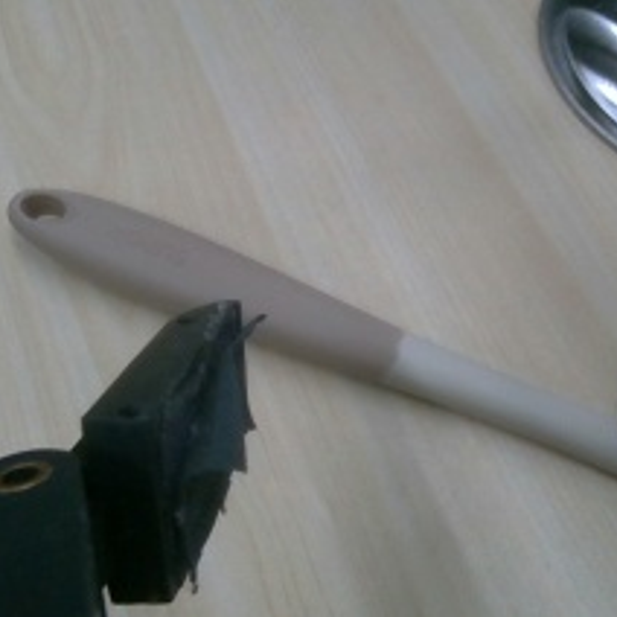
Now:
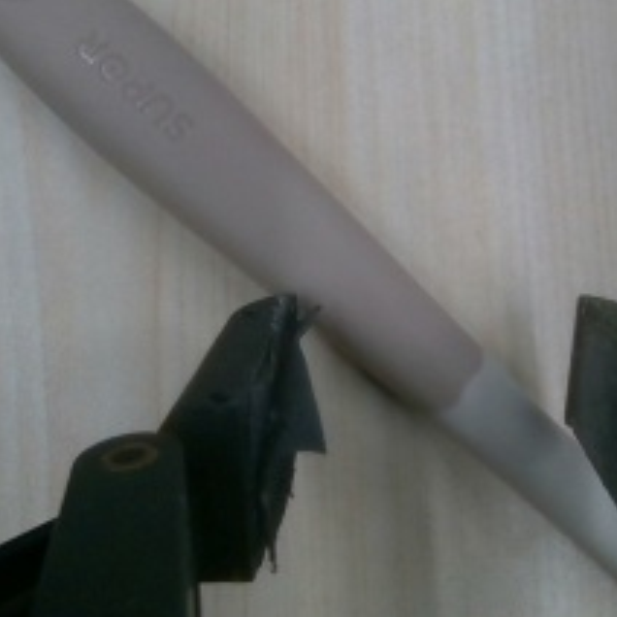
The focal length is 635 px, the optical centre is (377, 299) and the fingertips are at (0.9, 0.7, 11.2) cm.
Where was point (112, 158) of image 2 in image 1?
[141, 297]
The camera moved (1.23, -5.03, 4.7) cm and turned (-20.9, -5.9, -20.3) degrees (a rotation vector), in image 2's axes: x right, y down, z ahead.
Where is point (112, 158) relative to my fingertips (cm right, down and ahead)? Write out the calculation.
Match in image 1: (141, 297)
Lens distortion: small
With the camera's turn undone = (141, 297) rotated by (20.9, 5.9, 20.3) degrees = (253, -15)
Shift in y = -15 - 158 = -173 px
Pixels from centre = -15 - 299 = -314 px
Depth = (focal length * move down - pixels from centre * move ahead) / shift = (635 * (-5.03) - (-314) * 4.7) / (-173) = (-3194.05 - (-1475.8)) / (-173) = -1718.25 / (-173) = 9.9 cm
Right of the camera = (x - centre x) * depth / focal length = (112 - 377) * 9.9 / 635 = -4.1 cm
Down from the camera = (y - centre y) * depth / focal length = (158 - 299) * 9.9 / 635 = -2.2 cm
Offset = (right, down, depth) - fingertips = (-4.1, -2.2, 9.9) - (0.9, 0.7, 11.2) = (-5.0, -2.9, -1.3) cm
Between the fingers? no
